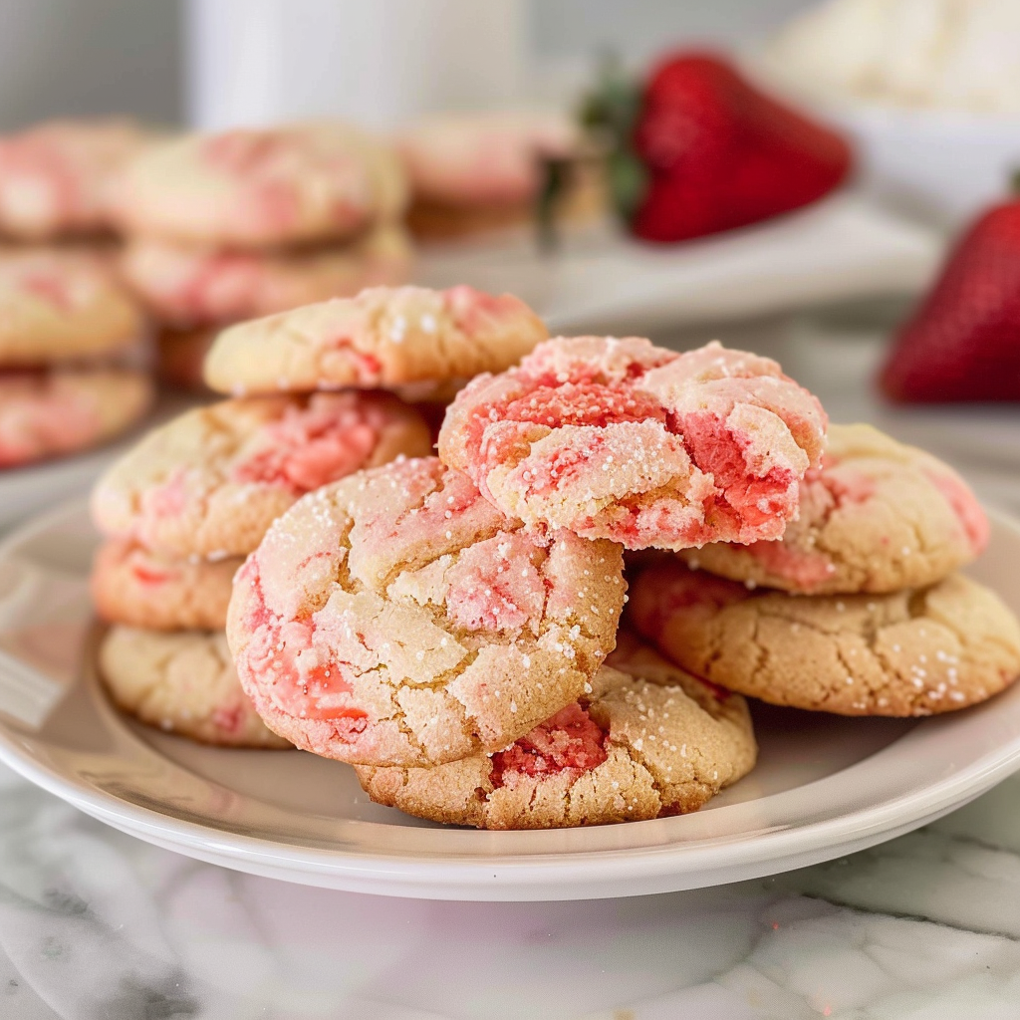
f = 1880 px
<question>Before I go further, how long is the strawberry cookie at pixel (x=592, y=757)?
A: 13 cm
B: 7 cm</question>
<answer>B</answer>
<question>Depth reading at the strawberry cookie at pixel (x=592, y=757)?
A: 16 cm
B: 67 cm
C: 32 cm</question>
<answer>C</answer>
